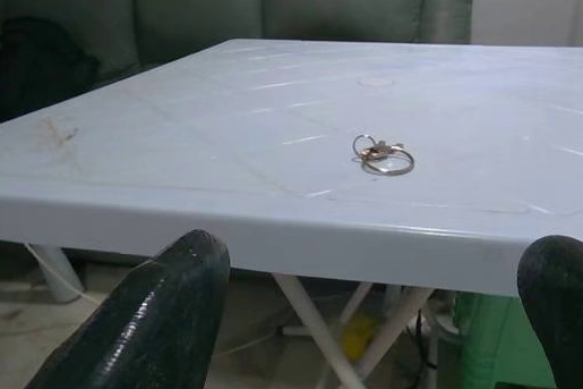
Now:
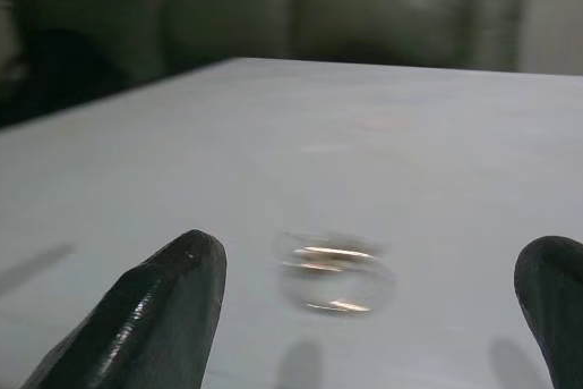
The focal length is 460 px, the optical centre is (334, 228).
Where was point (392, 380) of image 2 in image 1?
[428, 191]
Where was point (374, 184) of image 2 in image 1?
[385, 116]
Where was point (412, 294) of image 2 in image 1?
[429, 162]
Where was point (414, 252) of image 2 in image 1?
[424, 145]
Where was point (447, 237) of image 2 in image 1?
[442, 138]
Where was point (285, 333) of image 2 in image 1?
[364, 179]
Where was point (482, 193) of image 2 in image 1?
[459, 118]
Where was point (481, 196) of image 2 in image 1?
[459, 120]
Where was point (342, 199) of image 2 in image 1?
[367, 124]
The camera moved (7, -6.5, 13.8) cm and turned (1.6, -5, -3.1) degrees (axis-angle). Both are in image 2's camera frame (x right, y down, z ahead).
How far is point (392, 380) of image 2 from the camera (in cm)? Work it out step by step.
In image 1: (428, 191)
Lens distortion: small
Without the rotation = (428, 191) rotated by (-1.6, 5, 3.1) degrees = (472, 210)
Parallax in y = 210 - 380 = -170 px
Pixels from centre = 210 - 228 = -18 px
Depth = (focal length * move down - pixels from centre * move ahead) / parallax = (460 * (-6.5) - (-18) * 13.8) / (-170) = (-2990 - (-248.4)) / (-170) = -2741.6 / (-170) = 16.1 cm
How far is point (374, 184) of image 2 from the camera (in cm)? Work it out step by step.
In image 1: (385, 116)
Lens distortion: small
Without the rotation = (385, 116) rotated by (-1.6, 5, 3.1) degrees = (431, 132)
Parallax in x = 431 - 374 = 57 px
Pixels from centre = 431 - 334 = 97 px
Depth = (focal length * move right - pixels from centre * move ahead) / parallax = (460 * 7 - 97 * 13.8) / 57 = (3220 - 1338.6) / 57 = 1881.4 / 57 = 33.0 cm
